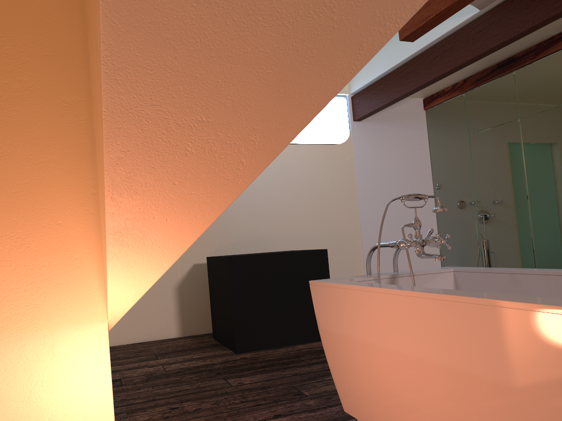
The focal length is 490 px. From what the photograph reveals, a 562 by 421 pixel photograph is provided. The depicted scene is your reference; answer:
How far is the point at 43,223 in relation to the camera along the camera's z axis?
1.65 meters

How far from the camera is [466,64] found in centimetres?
402

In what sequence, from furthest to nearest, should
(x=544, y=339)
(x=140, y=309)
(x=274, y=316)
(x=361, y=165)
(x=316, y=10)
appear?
1. (x=361, y=165)
2. (x=140, y=309)
3. (x=274, y=316)
4. (x=544, y=339)
5. (x=316, y=10)

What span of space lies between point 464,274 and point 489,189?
3.17m

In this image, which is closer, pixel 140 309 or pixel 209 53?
pixel 209 53

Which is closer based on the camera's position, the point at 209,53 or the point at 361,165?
the point at 209,53

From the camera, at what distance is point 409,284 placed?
7.47 feet

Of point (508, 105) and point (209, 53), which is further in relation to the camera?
point (508, 105)

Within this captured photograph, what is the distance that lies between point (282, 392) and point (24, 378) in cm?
150

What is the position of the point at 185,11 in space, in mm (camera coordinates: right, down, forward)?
(-153, -351, 782)

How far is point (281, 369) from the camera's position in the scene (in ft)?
10.7

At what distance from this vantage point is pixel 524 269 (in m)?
2.01

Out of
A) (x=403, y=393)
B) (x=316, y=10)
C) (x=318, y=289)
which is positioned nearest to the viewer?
(x=316, y=10)

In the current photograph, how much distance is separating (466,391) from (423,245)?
2.81ft

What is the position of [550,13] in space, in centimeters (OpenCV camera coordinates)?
(180, -144, 324)

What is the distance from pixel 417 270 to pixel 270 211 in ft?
9.51

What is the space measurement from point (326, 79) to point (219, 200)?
1.40 feet

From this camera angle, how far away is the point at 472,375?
1322 mm

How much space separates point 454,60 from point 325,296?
2894mm

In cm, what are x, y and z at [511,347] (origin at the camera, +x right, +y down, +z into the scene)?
(56, 29, 118)

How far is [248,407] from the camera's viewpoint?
255 centimetres

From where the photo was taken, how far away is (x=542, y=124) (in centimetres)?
449

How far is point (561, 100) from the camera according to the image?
14.1 ft
